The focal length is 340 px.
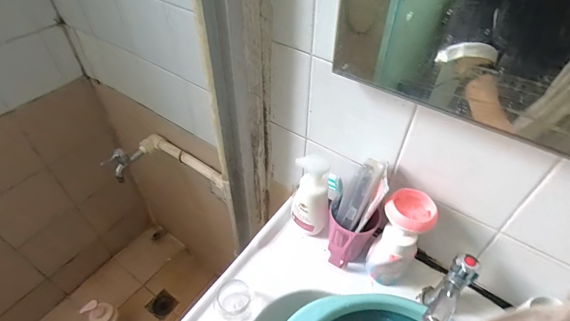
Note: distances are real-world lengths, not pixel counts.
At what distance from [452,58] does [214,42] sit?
481mm

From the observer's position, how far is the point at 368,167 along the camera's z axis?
0.47 m

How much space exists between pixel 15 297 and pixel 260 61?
1.18 metres

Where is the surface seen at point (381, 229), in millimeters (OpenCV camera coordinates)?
(146, 104, 511)

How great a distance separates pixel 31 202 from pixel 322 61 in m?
1.06

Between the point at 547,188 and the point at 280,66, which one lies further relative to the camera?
the point at 280,66

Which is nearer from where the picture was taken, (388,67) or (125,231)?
(388,67)

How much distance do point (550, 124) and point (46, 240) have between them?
136.2 cm

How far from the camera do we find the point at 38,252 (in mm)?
1109

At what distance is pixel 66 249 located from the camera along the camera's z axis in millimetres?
1211

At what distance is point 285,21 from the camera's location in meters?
0.46

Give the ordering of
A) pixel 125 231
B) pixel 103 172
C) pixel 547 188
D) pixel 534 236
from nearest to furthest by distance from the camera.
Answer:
pixel 547 188, pixel 534 236, pixel 103 172, pixel 125 231

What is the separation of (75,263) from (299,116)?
1.18 meters

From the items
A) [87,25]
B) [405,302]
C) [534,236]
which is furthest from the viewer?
[87,25]

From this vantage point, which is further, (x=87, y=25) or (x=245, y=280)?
(x=87, y=25)

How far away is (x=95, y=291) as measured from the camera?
4.399 feet

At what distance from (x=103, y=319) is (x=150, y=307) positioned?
22.0 cm

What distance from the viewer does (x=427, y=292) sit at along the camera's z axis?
0.53 m

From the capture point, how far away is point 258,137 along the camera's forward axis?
0.63 m

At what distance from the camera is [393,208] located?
441mm

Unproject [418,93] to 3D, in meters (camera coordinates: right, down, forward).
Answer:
(0.155, -0.078, 0.394)

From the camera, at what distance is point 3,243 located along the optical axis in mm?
980

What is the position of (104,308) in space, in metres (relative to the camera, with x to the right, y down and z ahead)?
(-0.592, 0.487, 1.109)
